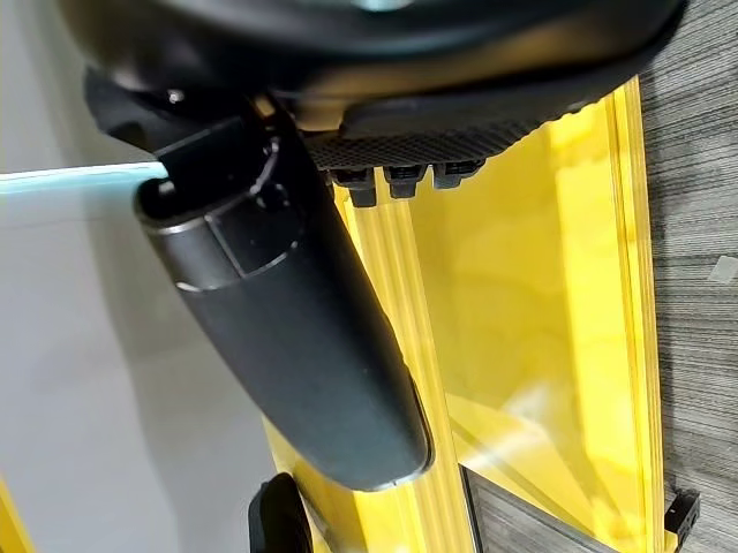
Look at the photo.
Report the point-to-point distance between the surface at x=573, y=298 and the surface at x=707, y=433. [cm] Use a full sentence. The Euclidean distance from the surface at x=573, y=298 to the surface at x=707, y=433 measures 36.7 cm.
depth of the surface at x=476, y=444
[cm] Use a full sentence. The surface at x=476, y=444 is at a depth of 75.7 cm.
Between the surface at x=201, y=139 and the surface at x=595, y=461, which is at greater depth? Use a full sentence. Seen from the camera, of the surface at x=201, y=139 and the surface at x=595, y=461 the further one is the surface at x=595, y=461.
So how far away from us is the surface at x=481, y=454 in this picture? [cm] Use a full sentence. The camera is separated from the surface at x=481, y=454 by 75.1 cm.
